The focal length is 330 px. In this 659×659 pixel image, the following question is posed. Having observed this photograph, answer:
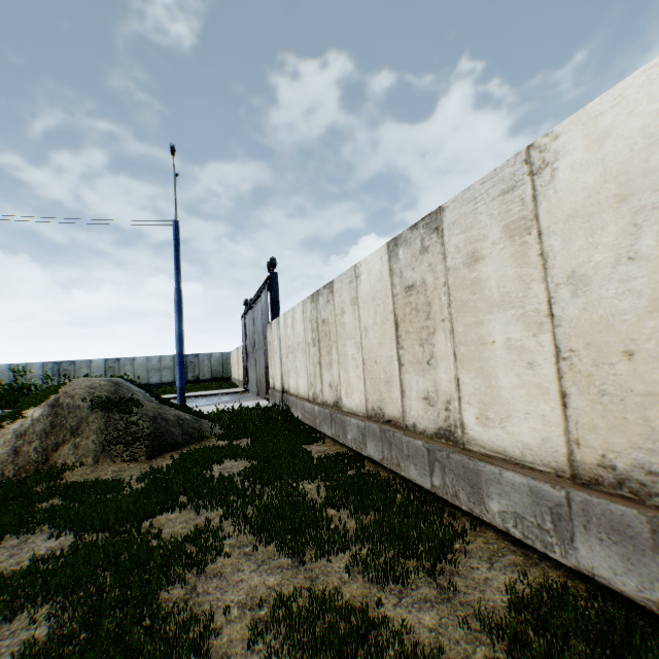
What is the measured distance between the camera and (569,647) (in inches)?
78.3

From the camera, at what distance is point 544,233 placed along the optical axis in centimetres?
288

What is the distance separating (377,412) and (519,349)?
121 inches

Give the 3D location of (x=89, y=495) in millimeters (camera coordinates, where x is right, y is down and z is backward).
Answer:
(-3879, 2683, -5316)

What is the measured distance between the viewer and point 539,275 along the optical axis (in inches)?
115

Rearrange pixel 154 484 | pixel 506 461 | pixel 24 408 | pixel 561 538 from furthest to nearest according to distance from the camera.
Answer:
1. pixel 24 408
2. pixel 154 484
3. pixel 506 461
4. pixel 561 538

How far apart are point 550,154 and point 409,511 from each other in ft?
13.1

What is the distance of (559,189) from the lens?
2.74m

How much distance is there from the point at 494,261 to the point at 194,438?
832 cm

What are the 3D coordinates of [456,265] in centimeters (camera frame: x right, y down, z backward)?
(149, -76, -387)

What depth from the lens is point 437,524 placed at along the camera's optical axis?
3.77m

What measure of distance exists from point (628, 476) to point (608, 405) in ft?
1.64

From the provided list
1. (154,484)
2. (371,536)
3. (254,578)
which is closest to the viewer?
(254,578)

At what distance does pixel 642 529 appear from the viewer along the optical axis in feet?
7.43

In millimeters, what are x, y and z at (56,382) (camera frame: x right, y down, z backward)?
(-25733, 4992, -31016)

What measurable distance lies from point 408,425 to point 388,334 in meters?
1.44

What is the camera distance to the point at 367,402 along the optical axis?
241 inches

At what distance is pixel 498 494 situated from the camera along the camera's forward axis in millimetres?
3371

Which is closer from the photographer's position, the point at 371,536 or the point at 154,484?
the point at 371,536

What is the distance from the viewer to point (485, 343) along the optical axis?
3.51 m

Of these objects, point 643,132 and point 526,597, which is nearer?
point 643,132

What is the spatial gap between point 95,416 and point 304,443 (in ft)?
16.1

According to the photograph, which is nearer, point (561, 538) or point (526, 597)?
point (526, 597)
